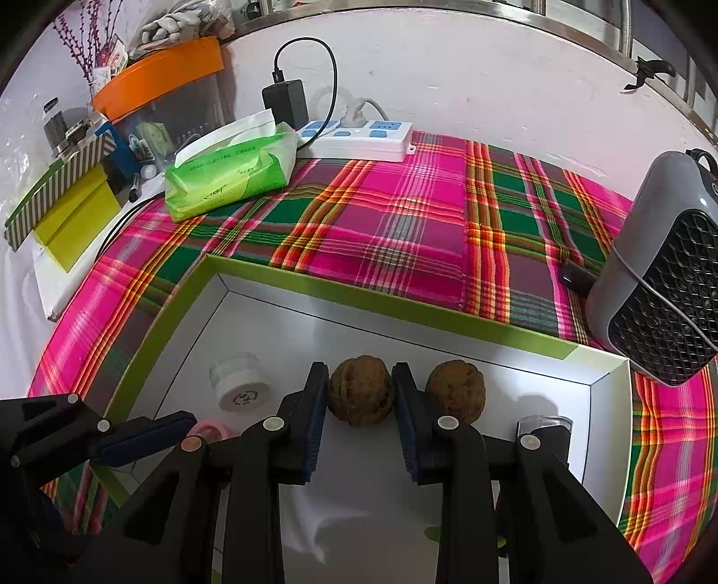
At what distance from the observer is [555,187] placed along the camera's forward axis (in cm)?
23.9

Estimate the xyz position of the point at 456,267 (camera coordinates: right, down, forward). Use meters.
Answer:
(0.064, -0.022, 0.171)

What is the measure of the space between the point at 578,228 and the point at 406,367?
9.07 inches

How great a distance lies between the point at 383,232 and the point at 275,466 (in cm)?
16.7

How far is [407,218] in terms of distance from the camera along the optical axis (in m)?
0.203

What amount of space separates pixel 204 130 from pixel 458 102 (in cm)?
43.2

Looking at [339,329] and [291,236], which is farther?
[291,236]

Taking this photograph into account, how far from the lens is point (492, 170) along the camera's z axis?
10.05 inches

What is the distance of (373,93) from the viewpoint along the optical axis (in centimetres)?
32.8

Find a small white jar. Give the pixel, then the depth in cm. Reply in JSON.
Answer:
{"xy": [240, 382], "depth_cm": 10.8}

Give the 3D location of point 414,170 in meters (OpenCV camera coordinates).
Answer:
(0.057, -0.132, 0.253)

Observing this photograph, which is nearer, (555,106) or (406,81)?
(555,106)

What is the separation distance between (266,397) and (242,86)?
1.782 ft

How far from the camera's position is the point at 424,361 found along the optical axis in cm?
13.3

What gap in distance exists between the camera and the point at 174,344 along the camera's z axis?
0.432 ft

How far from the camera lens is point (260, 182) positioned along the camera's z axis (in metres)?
0.217

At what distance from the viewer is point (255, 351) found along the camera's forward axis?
14.4 cm

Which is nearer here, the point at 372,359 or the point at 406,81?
the point at 372,359
